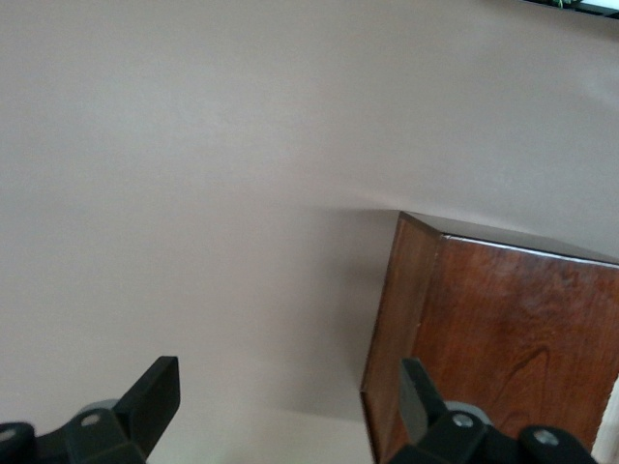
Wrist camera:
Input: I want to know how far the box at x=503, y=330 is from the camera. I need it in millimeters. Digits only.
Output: 444
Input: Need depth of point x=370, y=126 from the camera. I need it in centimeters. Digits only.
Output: 60.8
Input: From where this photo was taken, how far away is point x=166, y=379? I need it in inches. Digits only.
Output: 5.4
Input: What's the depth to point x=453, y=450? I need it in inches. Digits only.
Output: 3.6
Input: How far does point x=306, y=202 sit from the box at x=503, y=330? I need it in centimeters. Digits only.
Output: 34.7
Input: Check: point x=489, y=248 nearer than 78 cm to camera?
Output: Yes.
